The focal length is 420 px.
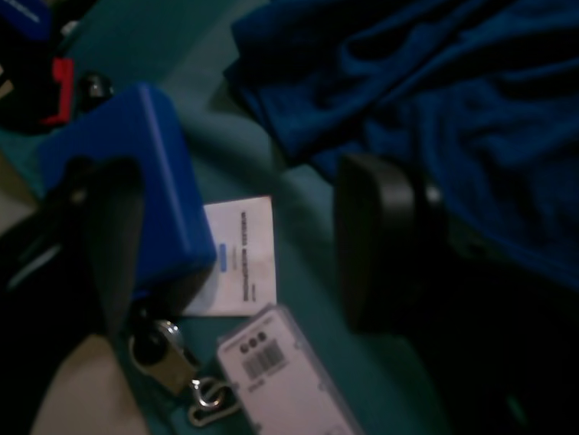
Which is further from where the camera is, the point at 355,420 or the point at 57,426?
the point at 57,426

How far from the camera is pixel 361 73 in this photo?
9.47 inches

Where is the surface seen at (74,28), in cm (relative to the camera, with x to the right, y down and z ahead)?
(-18.3, -16.1, 34.0)

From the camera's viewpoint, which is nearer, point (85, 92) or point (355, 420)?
point (355, 420)

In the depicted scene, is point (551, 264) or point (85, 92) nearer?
point (551, 264)

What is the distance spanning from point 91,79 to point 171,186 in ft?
0.370

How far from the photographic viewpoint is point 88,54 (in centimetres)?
33.7

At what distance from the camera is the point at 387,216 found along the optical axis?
3.10 inches

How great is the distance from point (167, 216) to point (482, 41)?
0.621ft

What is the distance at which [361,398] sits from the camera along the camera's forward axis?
0.217 meters

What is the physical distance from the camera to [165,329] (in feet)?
0.817

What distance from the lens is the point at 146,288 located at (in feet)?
0.804

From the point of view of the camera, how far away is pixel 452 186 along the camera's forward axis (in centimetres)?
22.0

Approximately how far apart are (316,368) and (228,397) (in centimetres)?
6.1

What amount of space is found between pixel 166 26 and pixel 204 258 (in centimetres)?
18.7

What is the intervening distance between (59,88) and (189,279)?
199 mm

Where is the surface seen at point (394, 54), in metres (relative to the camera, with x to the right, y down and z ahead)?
(0.058, -0.090, 0.238)

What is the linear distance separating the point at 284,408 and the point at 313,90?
0.595 ft

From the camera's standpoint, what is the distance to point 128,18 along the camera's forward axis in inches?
12.87

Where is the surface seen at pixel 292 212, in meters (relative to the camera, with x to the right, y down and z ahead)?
(0.001, -0.003, 0.247)

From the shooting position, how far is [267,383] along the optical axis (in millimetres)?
220
